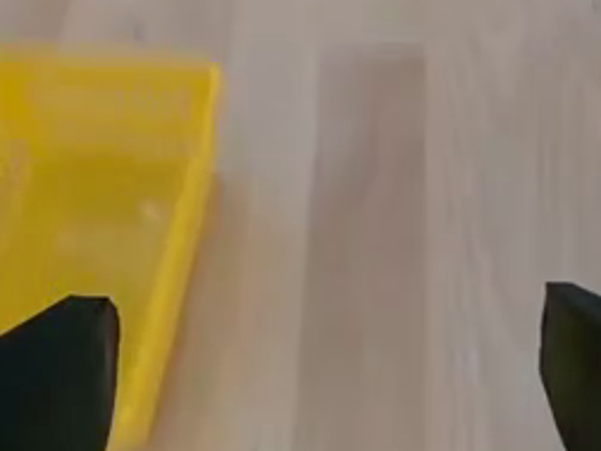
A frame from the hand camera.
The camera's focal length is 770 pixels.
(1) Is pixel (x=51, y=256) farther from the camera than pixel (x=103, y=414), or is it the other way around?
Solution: pixel (x=51, y=256)
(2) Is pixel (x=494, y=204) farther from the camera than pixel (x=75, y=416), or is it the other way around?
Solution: pixel (x=494, y=204)
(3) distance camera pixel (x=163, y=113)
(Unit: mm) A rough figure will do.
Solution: 315
